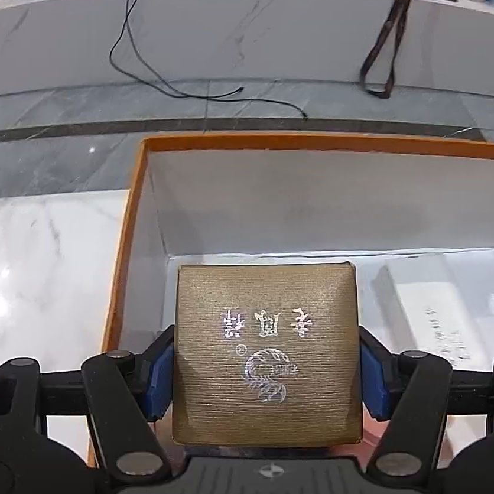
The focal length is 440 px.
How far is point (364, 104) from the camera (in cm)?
119.6
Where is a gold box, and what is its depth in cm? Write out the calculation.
Location: (267, 351)
Opposite edges: (265, 265), (267, 447)
Size in pixels = sqrt((267 - 265)^2 + (447 - 265)^2) = 182 px
Physical size ≈ 5.3 cm
Depth = focal length * physical size / size in pixels = 440 * 5.3 / 182 = 12.8 cm
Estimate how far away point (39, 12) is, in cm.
98.9
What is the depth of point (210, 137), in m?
0.246
